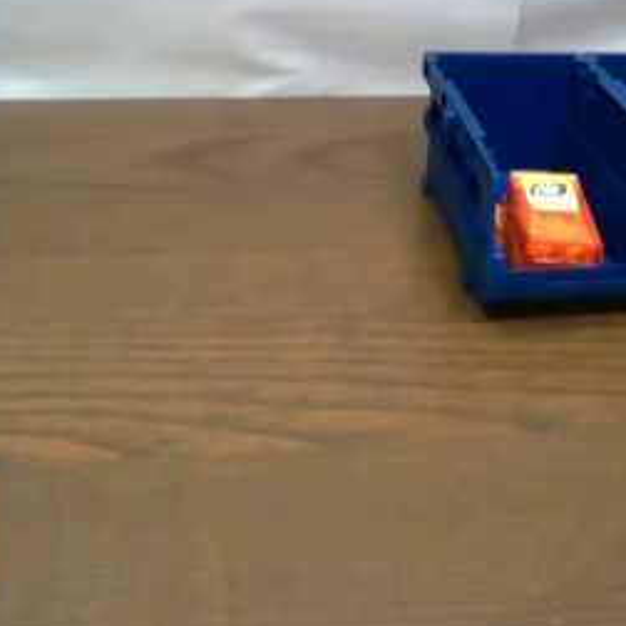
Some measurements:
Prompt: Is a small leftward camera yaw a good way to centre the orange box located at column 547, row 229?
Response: no

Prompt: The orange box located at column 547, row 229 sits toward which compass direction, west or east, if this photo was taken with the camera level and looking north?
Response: east

